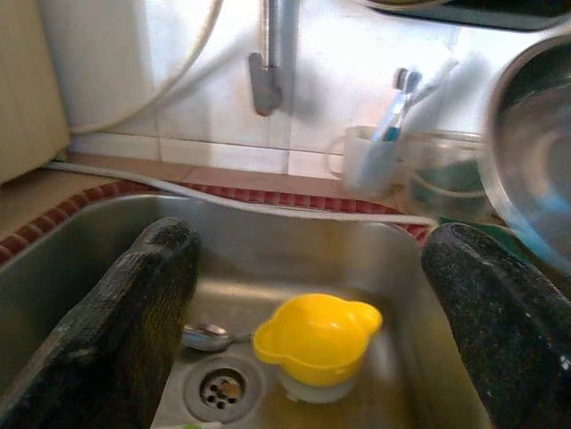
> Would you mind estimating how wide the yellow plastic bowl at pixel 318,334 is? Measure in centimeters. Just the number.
10.4
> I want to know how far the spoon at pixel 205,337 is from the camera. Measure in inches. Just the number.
17.0
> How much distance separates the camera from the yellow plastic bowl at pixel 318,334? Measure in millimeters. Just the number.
401
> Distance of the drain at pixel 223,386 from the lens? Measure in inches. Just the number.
15.7
